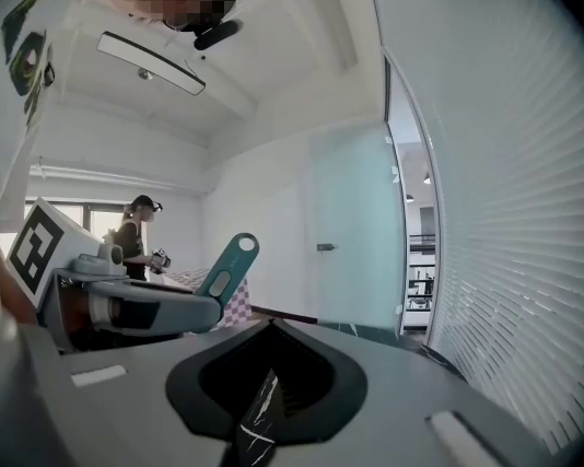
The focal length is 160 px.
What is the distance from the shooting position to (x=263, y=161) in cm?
230.0

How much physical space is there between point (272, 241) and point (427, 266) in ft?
6.561

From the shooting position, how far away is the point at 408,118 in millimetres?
1425

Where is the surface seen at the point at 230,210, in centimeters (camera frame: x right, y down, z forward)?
(-100.9, -38.4, 258.0)

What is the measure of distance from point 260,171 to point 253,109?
127.0 cm

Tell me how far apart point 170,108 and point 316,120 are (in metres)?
2.426

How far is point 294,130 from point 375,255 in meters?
1.928

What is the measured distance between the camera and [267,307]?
222.8 cm

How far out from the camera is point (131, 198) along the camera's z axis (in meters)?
1.887

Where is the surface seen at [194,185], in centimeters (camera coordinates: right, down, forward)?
(-170.1, -86.3, 255.1)

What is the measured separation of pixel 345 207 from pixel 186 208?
9.025 ft

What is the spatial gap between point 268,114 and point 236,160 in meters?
0.925

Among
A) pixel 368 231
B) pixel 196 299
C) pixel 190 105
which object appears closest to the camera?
pixel 196 299

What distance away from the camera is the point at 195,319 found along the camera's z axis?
9.8 centimetres

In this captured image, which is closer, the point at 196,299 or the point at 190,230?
the point at 196,299

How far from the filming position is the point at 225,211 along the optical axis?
2.622m

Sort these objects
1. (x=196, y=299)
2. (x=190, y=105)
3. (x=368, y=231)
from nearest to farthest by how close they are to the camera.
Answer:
(x=196, y=299) < (x=368, y=231) < (x=190, y=105)

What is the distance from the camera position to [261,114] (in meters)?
2.407

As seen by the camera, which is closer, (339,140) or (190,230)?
(339,140)

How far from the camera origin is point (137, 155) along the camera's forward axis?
180.1 cm

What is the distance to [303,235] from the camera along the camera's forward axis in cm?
199.1

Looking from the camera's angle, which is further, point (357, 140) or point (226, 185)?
point (226, 185)

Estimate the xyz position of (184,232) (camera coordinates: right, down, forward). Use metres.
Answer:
(-1.995, -0.031, 2.697)
